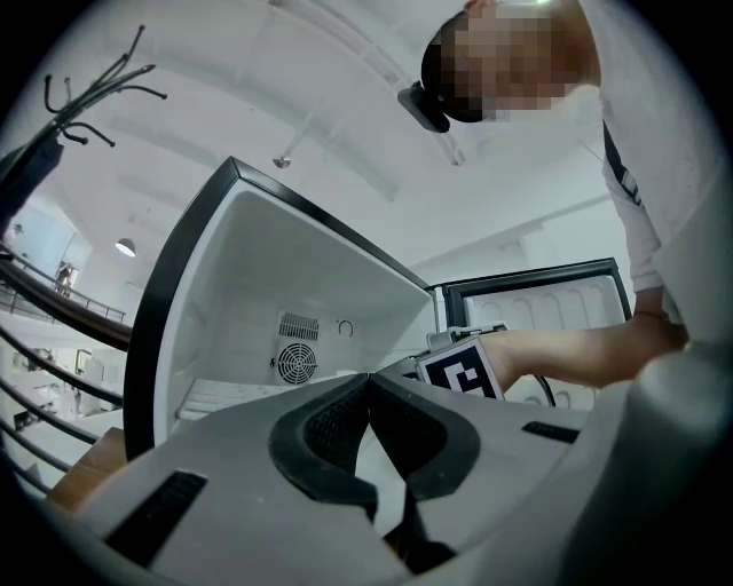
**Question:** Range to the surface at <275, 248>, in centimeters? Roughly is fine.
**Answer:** The surface at <275, 248> sits about 23 cm away.

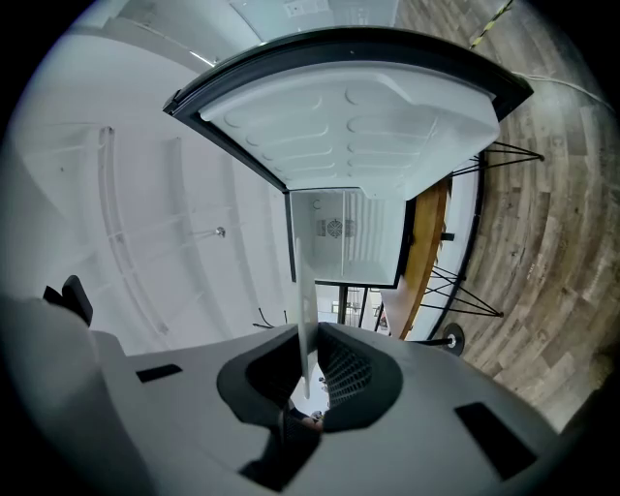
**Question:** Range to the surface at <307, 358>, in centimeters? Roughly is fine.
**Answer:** The surface at <307, 358> sits about 9 cm away.

